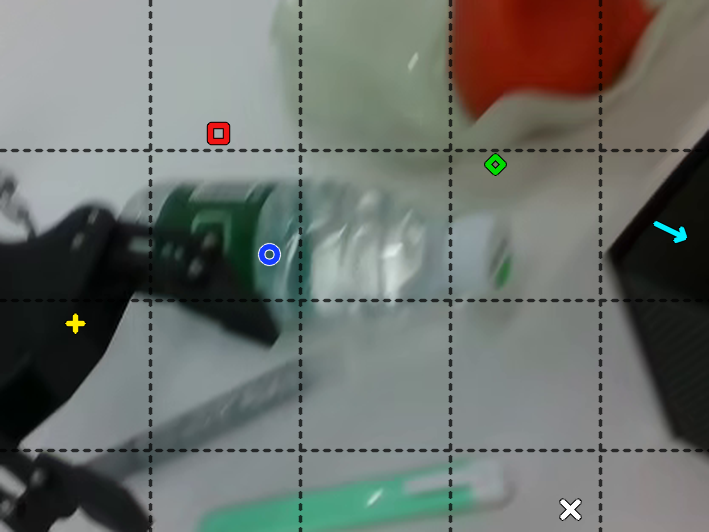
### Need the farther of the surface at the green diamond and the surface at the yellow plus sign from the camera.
the surface at the green diamond

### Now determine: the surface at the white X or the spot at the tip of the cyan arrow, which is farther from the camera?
the surface at the white X

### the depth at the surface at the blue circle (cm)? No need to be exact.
about 42 cm

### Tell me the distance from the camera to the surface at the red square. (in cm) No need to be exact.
about 56 cm

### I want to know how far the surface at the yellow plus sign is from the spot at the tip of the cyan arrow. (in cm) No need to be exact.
about 18 cm

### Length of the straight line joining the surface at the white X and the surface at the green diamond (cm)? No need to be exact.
about 17 cm

